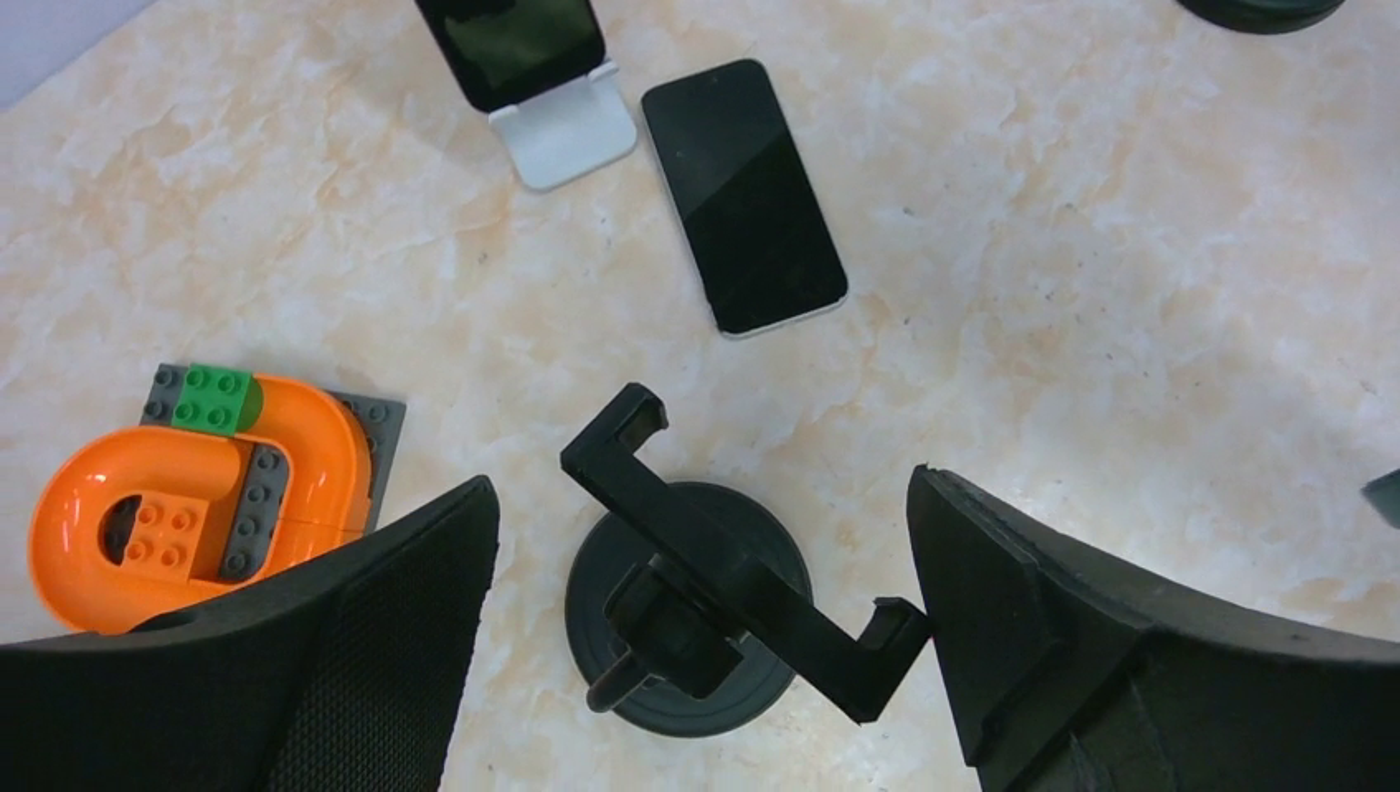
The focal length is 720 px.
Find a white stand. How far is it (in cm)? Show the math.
Location: (567, 131)
Edge pixels: (511, 155), (624, 104)
Apparent size = √((624 − 511)² + (155 − 104)²) = 124 px
Real size ≈ 6.6 cm
Depth = focal length × real size ÷ apparent size = 720 × 6.6 ÷ 124 = 38.3 cm
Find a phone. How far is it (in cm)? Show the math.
Location: (722, 139)
Edge pixels: (681, 219), (805, 175)
Apparent size = √((805 − 681)² + (219 − 175)²) = 132 px
Real size ≈ 6.9 cm
Depth = focal length × real size ÷ apparent size = 720 × 6.9 ÷ 132 = 37.6 cm
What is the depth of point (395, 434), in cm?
35.1
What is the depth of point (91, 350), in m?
0.370
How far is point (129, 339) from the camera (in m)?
0.371
